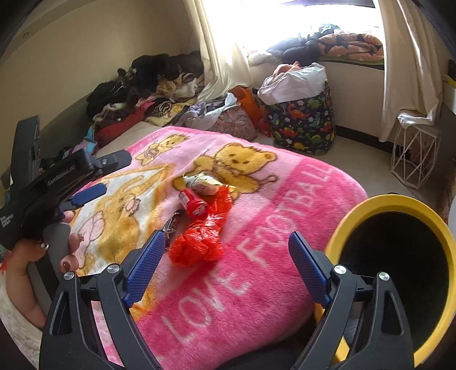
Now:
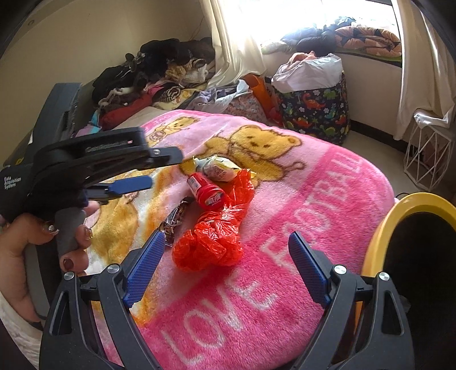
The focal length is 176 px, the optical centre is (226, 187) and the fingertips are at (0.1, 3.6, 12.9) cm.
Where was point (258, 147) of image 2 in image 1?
[239, 163]
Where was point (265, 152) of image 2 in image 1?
[244, 168]
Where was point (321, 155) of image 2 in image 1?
[292, 168]
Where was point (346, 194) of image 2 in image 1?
[312, 201]
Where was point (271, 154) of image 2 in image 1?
[249, 170]
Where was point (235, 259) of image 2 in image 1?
[216, 256]
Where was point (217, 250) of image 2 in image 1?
[202, 248]
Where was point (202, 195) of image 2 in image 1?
[190, 207]
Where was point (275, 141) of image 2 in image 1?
[253, 157]
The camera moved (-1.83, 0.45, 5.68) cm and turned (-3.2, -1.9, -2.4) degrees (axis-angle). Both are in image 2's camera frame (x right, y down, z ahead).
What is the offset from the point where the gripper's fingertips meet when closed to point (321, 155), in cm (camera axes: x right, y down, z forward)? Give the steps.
Match in image 1: (292, 168)
Lens distortion: too large to triangulate
Depth by eye: about 26.5 cm
Right of the camera: about 16.1 cm
Down from the camera: about -5.4 cm
From the fingertips = (right, down, depth) - fingertips = (16.1, -5.4, 26.5) - (0.1, 3.6, 12.9) = (16.0, -9.0, 13.6) cm
Between the fingers? no
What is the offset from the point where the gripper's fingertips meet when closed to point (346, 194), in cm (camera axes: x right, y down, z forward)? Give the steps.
Match in image 1: (312, 201)
Lens distortion: too large to triangulate
Depth by eye: about 20.2 cm
Right of the camera: about 16.7 cm
Down from the camera: about 1.0 cm
From the fingertips = (right, down, depth) - fingertips = (16.7, 1.0, 20.2) - (0.1, 3.6, 12.9) = (16.6, -2.6, 7.3) cm
Between the fingers? no
